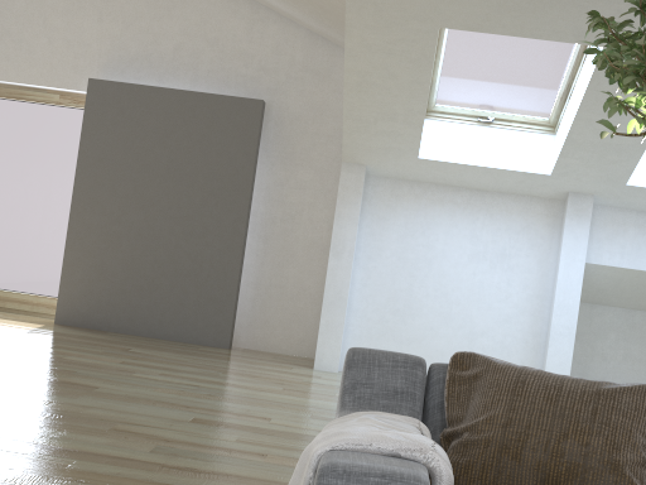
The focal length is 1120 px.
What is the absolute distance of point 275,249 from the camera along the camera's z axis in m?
10.3

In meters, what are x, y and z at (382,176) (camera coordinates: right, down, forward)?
(0.50, -0.55, 9.35)

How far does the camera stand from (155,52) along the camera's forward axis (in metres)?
10.4

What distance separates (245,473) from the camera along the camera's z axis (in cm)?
452

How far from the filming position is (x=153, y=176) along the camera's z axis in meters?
10.0

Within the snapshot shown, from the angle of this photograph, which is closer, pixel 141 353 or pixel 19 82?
pixel 141 353

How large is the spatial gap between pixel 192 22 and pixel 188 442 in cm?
611

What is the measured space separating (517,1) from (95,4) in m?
4.91

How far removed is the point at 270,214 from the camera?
33.7 ft

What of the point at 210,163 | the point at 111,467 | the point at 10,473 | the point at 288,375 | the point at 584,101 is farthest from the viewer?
the point at 210,163

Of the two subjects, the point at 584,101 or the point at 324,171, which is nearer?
the point at 584,101

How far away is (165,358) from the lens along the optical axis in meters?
8.47

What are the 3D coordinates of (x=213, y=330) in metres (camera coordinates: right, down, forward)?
(-0.97, 0.78, 9.95)

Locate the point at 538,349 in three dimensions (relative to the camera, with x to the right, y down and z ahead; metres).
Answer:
(1.76, 0.88, 9.25)

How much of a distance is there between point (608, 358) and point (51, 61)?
5.78 meters

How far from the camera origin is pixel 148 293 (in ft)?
32.8

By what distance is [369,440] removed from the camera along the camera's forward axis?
83.6 inches

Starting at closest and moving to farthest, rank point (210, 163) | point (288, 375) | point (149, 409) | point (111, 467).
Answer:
point (111, 467)
point (149, 409)
point (288, 375)
point (210, 163)

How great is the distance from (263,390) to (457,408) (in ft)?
15.5

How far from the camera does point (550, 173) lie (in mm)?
8890

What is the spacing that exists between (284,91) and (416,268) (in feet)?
7.15

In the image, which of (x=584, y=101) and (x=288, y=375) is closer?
(x=584, y=101)

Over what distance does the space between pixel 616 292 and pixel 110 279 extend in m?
4.45
